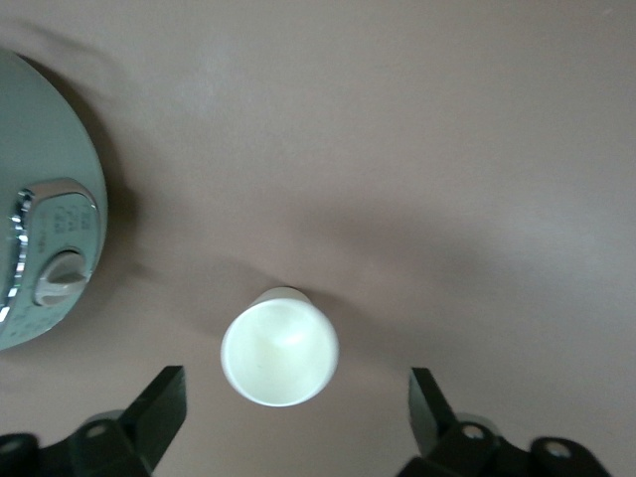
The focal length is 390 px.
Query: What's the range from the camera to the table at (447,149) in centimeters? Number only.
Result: 32.2
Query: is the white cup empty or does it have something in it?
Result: the white cup looks empty.
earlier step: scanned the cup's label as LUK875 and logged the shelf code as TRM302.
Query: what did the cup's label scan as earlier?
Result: LUK875
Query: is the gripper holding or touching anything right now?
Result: no, the gripper's jaws are open and not holding anything.
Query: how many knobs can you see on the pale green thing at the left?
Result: there's one knob on it.
